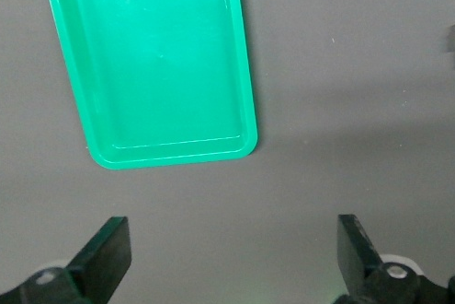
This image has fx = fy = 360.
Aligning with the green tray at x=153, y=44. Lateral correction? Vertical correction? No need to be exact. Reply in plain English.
In its own frame, the gripper should go toward the green tray at x=153, y=44 by 145 mm left and 118 mm up.
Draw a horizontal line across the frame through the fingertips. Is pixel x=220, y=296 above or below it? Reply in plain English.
Pixel x=220, y=296 appears below the fingertips in the frame.
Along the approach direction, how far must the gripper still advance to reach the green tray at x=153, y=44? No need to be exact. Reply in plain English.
The forward offset of the green tray at x=153, y=44 from the gripper's fingertips along the tool axis is 379 mm.
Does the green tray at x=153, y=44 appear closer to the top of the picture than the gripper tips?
Yes.
